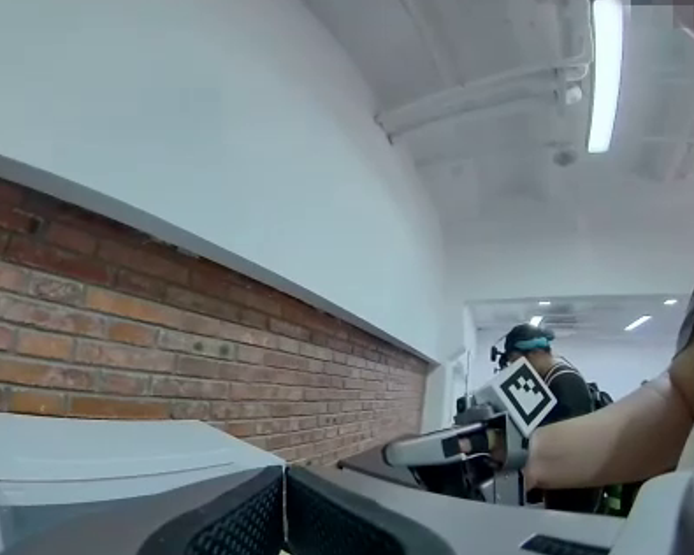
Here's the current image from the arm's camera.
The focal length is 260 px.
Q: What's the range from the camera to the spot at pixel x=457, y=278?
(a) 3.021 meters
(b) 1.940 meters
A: (a)
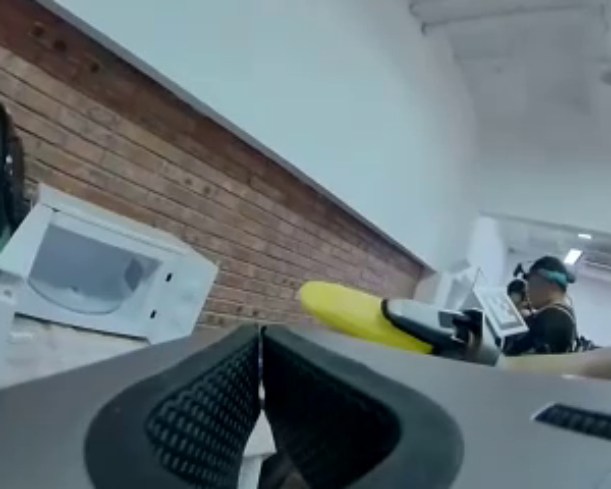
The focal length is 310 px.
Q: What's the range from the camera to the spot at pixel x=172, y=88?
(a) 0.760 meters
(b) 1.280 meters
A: (a)
